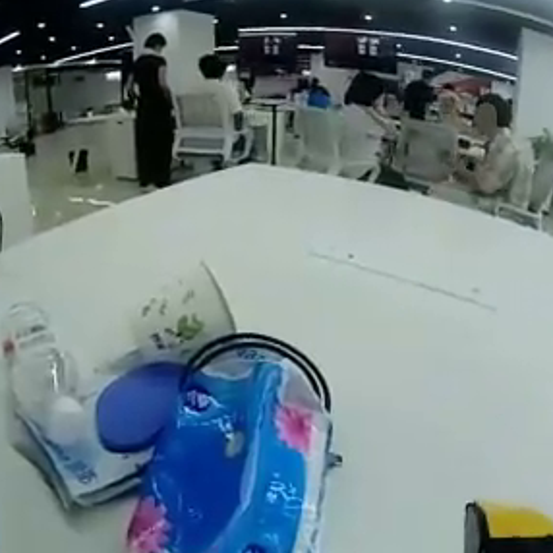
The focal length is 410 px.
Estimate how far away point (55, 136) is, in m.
4.528
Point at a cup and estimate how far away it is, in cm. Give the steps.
Position in the image: (186, 314)
Opposite edges: (138, 344), (221, 294)
Apparent size = √((221 − 138)² + (344 − 294)²) = 97 px
Real size ≈ 7.9 cm
Depth = focal length × real size / apparent size = 410 × 7.9 / 97 = 33.4 cm
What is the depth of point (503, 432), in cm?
29.6
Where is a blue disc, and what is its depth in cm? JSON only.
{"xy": [134, 407], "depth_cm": 31.3}
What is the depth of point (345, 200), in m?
0.868
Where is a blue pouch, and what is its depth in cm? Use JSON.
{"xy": [225, 523], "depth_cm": 19.5}
